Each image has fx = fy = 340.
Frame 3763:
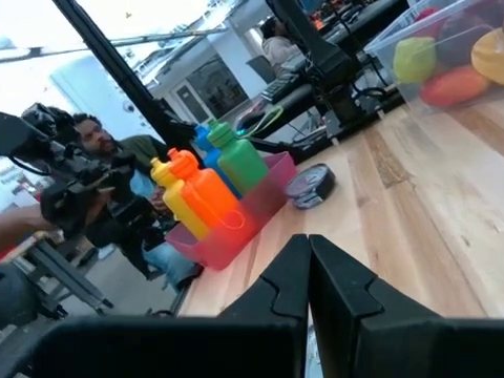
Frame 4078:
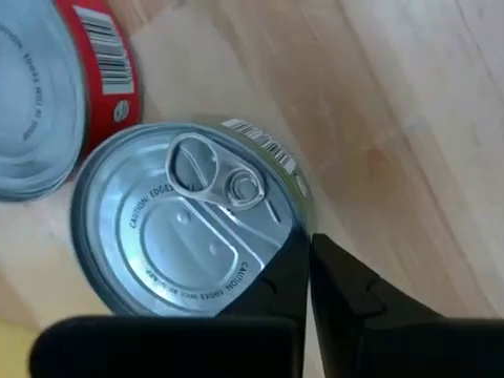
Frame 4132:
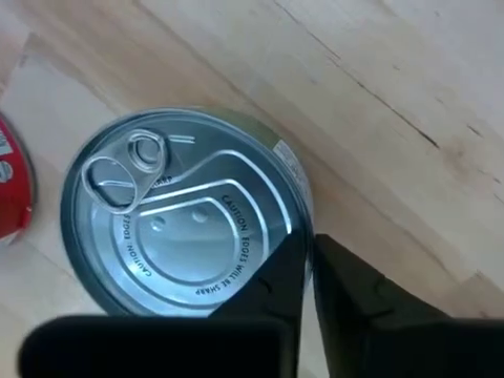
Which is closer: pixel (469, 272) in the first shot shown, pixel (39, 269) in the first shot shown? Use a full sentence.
Of pixel (469, 272) in the first shot shown and pixel (39, 269) in the first shot shown, the one in front from the camera's view is pixel (469, 272) in the first shot shown.
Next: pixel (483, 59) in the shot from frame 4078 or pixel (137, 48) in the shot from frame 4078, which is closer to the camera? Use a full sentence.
Of pixel (483, 59) in the shot from frame 4078 and pixel (137, 48) in the shot from frame 4078, the one in front from the camera's view is pixel (483, 59) in the shot from frame 4078.
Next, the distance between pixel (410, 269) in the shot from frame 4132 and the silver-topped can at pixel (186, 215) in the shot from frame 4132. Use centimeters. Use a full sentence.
As the crow flies, pixel (410, 269) in the shot from frame 4132 to the silver-topped can at pixel (186, 215) in the shot from frame 4132 is 8.5 cm.
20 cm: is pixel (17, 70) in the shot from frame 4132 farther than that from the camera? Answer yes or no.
No.
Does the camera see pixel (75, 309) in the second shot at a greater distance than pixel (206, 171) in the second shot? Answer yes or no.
Yes.
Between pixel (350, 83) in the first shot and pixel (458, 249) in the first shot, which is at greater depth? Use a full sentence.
Of pixel (350, 83) in the first shot and pixel (458, 249) in the first shot, the one farther from the camera is pixel (350, 83) in the first shot.
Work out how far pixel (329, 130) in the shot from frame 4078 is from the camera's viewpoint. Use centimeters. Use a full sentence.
From the lens, pixel (329, 130) in the shot from frame 4078 is about 10.8 cm away.
